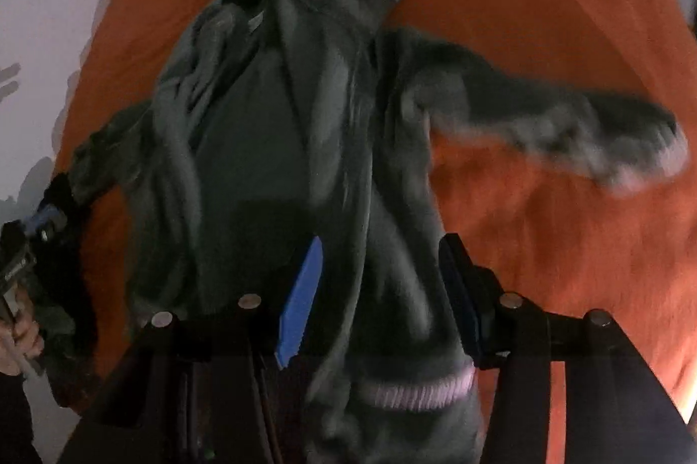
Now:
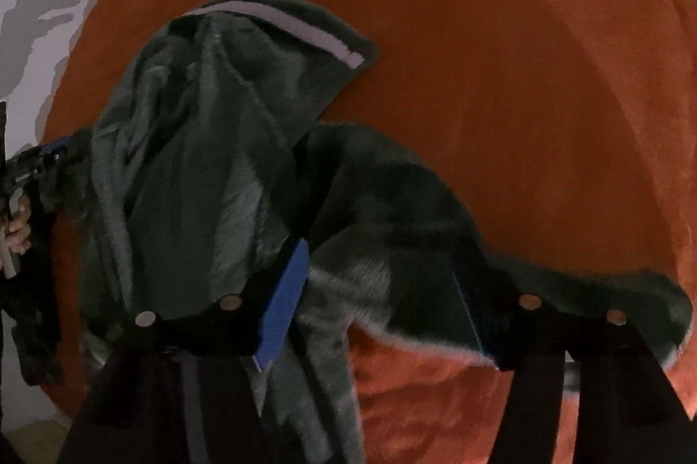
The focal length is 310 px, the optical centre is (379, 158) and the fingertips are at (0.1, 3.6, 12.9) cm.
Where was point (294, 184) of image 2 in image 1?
[371, 69]
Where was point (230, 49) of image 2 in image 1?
out of view
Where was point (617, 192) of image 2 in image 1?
[596, 53]
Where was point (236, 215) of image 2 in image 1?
[331, 92]
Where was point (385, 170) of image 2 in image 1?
[435, 49]
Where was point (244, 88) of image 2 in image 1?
[321, 12]
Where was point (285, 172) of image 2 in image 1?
[363, 61]
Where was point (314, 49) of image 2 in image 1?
out of view
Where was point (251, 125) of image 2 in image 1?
[334, 32]
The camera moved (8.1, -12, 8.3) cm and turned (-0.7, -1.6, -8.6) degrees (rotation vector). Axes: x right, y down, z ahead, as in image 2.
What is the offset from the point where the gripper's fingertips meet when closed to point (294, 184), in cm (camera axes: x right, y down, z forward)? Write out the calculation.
Match in image 1: (371, 69)
Lens distortion: small
With the camera's turn undone = (371, 69) rotated by (0.7, 1.6, 8.6) degrees = (393, 65)
Parallax in y = 65 − 184 = -119 px
Pixels from centre = 65 − 158 = -93 px
Depth = (focal length × move down − pixels from centre × move ahead) ÷ parallax = (310 × (-12) − (-93) × 8.3) ÷ (-119) = (-3720 − (-771.9)) ÷ (-119) = -2948.1 ÷ (-119) = 24.8 cm
Right of the camera ≈ -7.0 cm
Down from the camera ≈ 2.1 cm
From the fingertips = (right, down, depth) − fingertips = (-7.0, 2.1, 24.8) − (0.1, 3.6, 12.9) = (-7.1, -1.5, 11.9) cm
Between the fingers? no
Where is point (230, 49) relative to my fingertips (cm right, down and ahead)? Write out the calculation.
Match in image 1: out of view, so can't triangulate
Depth by eye ≈ 25.6 cm
Right of the camera ≈ -14.1 cm
Down from the camera ≈ -10.4 cm
From the fingertips = (right, down, depth) − fingertips = (-14.1, -10.4, 25.6) − (0.1, 3.6, 12.9) = (-14.2, -14.0, 12.7) cm
Between the fingers? no
